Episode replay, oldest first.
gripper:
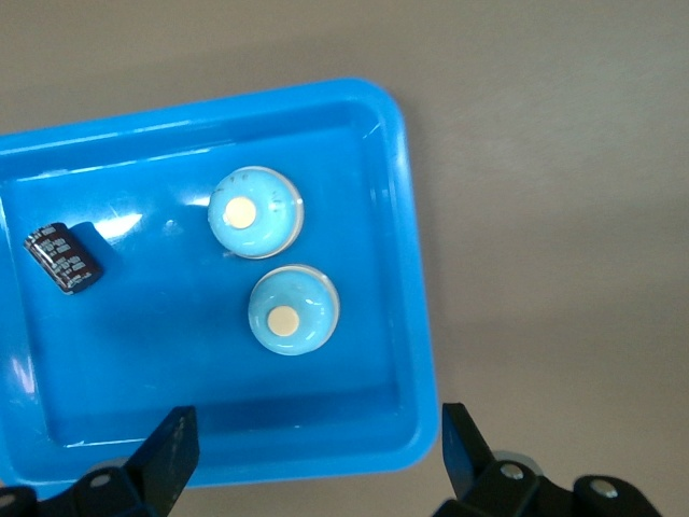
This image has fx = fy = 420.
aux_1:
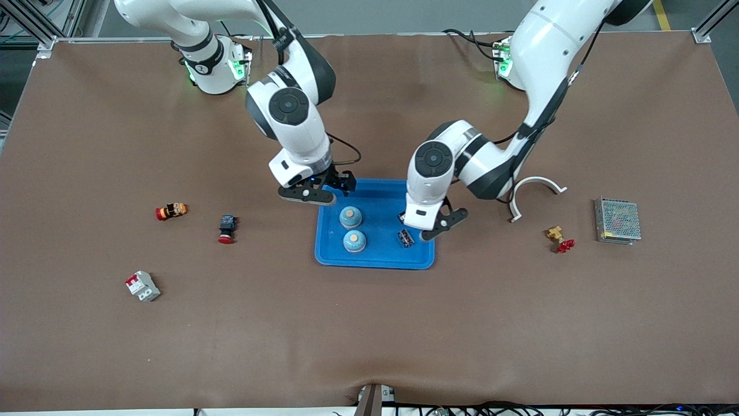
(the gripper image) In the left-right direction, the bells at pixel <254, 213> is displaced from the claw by 4.7 centimeters to the left.
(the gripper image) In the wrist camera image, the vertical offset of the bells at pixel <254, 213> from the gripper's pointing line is 7.7 centimeters up.
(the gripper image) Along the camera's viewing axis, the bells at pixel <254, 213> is 26.4 centimeters out.
